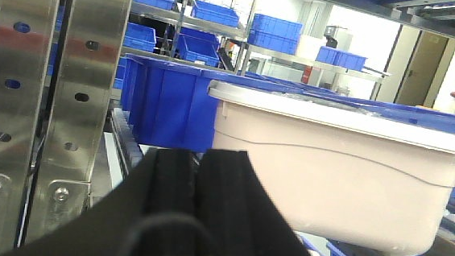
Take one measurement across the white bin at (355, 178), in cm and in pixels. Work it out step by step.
Actual span: about 27.1 cm
Edge pixels: (213, 146), (447, 199)
Span in pixels = sqrt((447 - 213)^2 + (199 - 146)^2) = 240 px
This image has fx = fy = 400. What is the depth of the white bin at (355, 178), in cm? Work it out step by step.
Distance = focal length * actual span / span in pixels = 400 * 27.1 / 240 = 45.2 cm
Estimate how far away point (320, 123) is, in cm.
44.6
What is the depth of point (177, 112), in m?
0.796
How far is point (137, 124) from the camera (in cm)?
81.3
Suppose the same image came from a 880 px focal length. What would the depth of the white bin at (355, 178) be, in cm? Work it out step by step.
Distance = focal length * actual span / span in pixels = 880 * 27.1 / 240 = 99.4 cm
